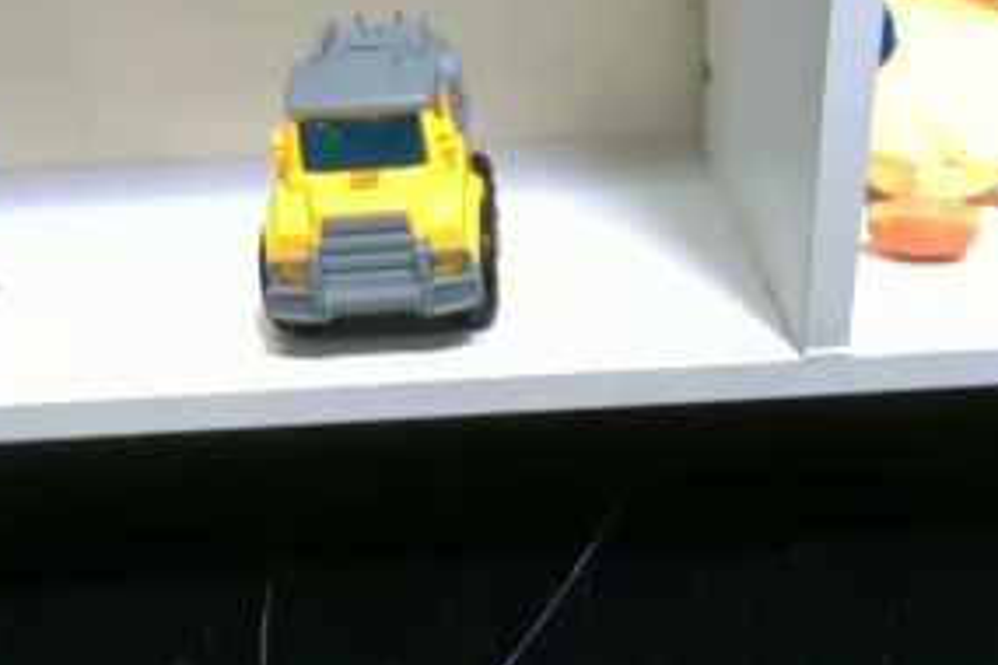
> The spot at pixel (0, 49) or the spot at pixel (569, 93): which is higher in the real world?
the spot at pixel (0, 49)
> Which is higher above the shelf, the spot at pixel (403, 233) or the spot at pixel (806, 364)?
the spot at pixel (403, 233)
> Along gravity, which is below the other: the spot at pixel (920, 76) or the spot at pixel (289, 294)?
the spot at pixel (289, 294)
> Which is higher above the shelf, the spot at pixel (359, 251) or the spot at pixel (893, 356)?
the spot at pixel (359, 251)
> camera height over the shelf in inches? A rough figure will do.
6 in
